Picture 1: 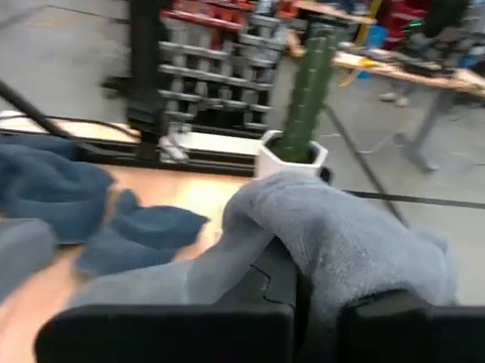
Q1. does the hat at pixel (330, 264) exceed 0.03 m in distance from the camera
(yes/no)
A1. Yes

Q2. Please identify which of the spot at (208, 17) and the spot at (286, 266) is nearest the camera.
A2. The spot at (286, 266)

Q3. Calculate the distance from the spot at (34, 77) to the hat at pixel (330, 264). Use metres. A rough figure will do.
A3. 3.3 m

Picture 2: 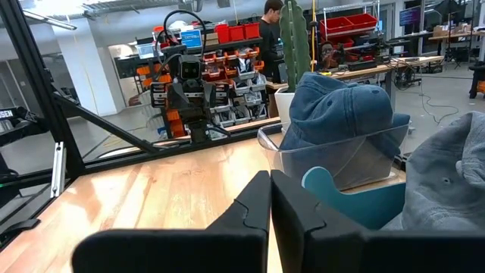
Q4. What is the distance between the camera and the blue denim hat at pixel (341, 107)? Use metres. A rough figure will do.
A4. 0.4 m

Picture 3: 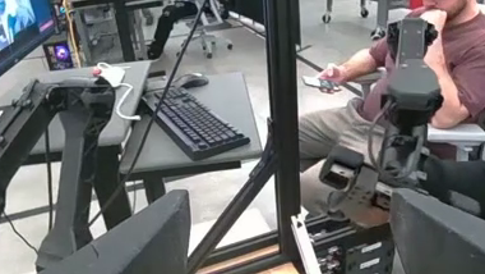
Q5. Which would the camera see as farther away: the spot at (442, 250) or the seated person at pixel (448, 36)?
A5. The seated person at pixel (448, 36)

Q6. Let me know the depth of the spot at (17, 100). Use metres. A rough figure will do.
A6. 0.6 m

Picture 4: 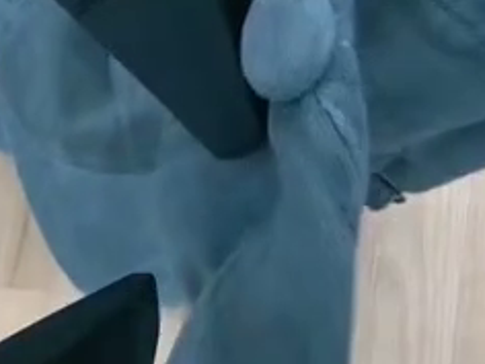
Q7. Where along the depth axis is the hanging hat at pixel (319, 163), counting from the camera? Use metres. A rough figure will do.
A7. 0.1 m

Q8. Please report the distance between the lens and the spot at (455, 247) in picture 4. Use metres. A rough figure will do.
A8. 0.4 m

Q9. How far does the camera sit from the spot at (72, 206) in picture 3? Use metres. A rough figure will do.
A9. 0.6 m

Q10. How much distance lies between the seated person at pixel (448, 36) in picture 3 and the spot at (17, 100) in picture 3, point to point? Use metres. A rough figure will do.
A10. 1.3 m

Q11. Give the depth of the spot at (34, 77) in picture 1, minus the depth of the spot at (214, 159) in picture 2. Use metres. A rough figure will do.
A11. 2.1 m

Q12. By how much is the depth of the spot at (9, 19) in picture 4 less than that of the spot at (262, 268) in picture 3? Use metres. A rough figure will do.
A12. 0.5 m

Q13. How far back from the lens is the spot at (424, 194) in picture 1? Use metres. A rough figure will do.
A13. 2.6 m

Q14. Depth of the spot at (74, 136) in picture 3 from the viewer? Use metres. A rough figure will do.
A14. 0.6 m

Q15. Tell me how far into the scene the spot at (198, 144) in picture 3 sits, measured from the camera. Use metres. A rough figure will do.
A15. 1.0 m

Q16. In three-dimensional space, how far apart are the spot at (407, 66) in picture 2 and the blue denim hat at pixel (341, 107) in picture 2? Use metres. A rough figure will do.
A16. 2.7 m

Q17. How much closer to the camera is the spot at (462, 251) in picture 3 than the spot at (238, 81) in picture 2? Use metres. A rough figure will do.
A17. 2.2 m

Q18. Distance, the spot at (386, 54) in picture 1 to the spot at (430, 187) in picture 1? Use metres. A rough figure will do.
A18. 1.2 m

